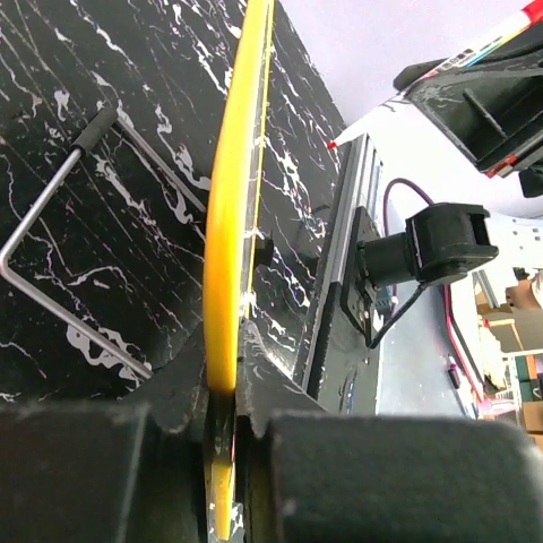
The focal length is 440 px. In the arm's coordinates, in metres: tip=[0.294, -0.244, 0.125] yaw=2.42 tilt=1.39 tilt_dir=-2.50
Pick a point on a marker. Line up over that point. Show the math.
Marker: pixel (523, 19)
Where the gripper would land: (44, 376)
Offset right in the image ≈ 0.124 m
Offset up in the image ≈ 0.189 m
Image right, in the arm's axes = (cos(yaw), sin(yaw)) = (cos(2.42), sin(2.42)) = (-0.751, 0.661)
Image up, in the arm's axes = (-sin(yaw), cos(yaw)) = (-0.661, -0.751)
Move = offset right × image right + offset up × image up = 0.124 × (-0.751, 0.661) + 0.189 × (-0.661, -0.751) = (-0.218, -0.060) m
Target = tip + move = (0.294, -0.244) + (-0.218, -0.060) = (0.076, -0.304) m
Distance to move = √((-0.218)² + (-0.060)²) = 0.226 m
Already lined up (within 0.02 m)? 0.226 ≥ 0.02, so no
